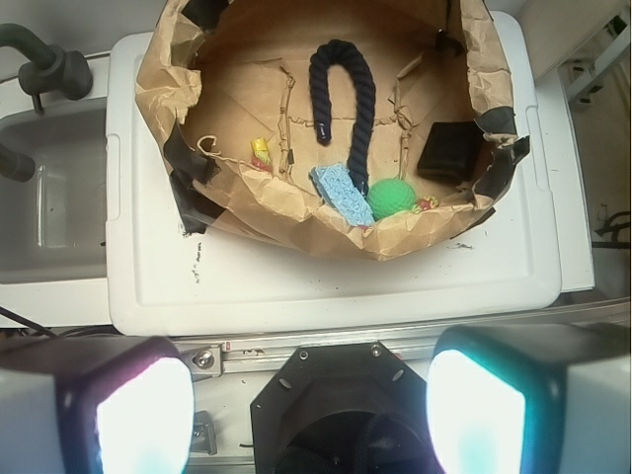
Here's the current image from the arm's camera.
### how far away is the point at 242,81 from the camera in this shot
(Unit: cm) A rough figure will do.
29cm

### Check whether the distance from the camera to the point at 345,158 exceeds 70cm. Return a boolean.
false

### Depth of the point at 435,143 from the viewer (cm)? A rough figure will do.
26cm

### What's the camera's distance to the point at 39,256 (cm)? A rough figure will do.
30cm

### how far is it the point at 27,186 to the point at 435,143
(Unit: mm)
387mm

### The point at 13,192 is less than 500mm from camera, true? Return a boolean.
true

